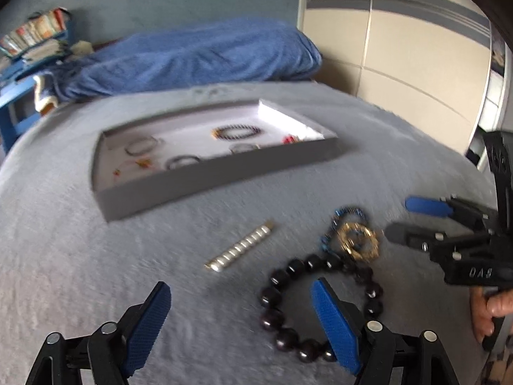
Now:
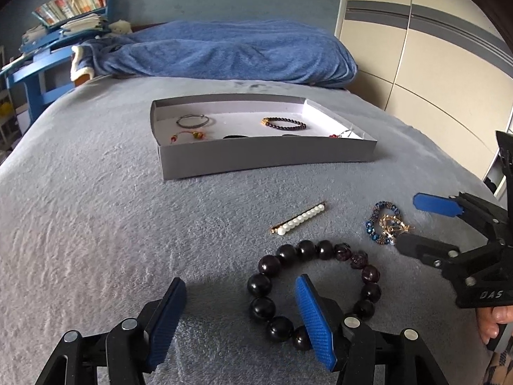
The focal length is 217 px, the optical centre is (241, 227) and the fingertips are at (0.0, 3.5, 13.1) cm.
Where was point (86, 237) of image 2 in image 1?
[46, 290]
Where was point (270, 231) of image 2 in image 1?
[205, 267]
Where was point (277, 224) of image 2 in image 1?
[211, 258]
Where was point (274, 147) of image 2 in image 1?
[217, 168]
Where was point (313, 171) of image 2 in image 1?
[262, 185]
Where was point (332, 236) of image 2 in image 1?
[281, 261]
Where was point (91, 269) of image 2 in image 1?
[52, 321]
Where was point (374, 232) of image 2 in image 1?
[330, 249]
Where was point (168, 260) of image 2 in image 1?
[110, 310]
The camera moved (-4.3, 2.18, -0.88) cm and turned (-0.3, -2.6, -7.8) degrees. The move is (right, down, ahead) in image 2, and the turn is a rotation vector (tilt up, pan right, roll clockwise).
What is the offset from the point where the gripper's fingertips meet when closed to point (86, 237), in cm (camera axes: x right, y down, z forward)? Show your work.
Same point in image 1: (46, 290)
Lens distortion: too large to triangulate
Depth by eye ≈ 13.4 cm
Right of the camera ≈ -11.8 cm
Down from the camera ≈ 0.8 cm
Offset = (right, down, depth) − fingertips = (-11.8, 0.8, 13.4) − (0.0, 3.5, 13.1) = (-11.8, -2.7, 0.3) cm
Between the fingers? no
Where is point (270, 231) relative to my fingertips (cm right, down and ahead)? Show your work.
Same point in image 1: (205, 267)
Lens distortion: small
With the camera's turn undone = (205, 267) rotated by (0.3, 2.6, 7.8) degrees = (210, 261)
Shift in x = 210 − 270 = -60 px
Pixels from centre = 210 − 241 = -31 px
Depth = (focal length × move right − pixels from centre × move ahead) ÷ shift = (217 × (-4.3) − (-31) × (-0.88)) ÷ (-60) = (-933.1 − 27.28) ÷ (-60) = -960.38 ÷ (-60) = 16.0 cm
Right of the camera = (x − centre x) × depth ÷ focal length = (270 − 241) × 16.0 ÷ 217 = 2.1 cm
Down from the camera = (y − centre y) × depth ÷ focal length = (231 − 227) × 16.0 ÷ 217 = 0.3 cm
Offset = (right, down, depth) − fingertips = (2.1, 0.3, 16.0) − (0.0, 3.5, 13.1) = (2.1, -3.2, 2.9) cm
Between the fingers? no
